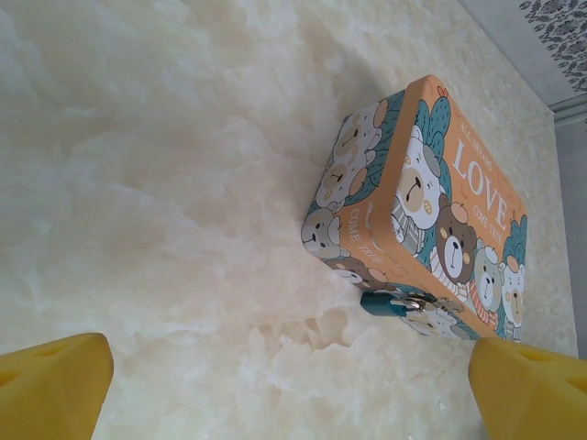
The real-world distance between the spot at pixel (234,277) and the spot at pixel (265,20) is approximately 176 mm.
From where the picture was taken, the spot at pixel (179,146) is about 195 mm away.
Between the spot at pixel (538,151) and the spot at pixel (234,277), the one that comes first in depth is the spot at pixel (234,277).
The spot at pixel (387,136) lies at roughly 228 mm from the camera.
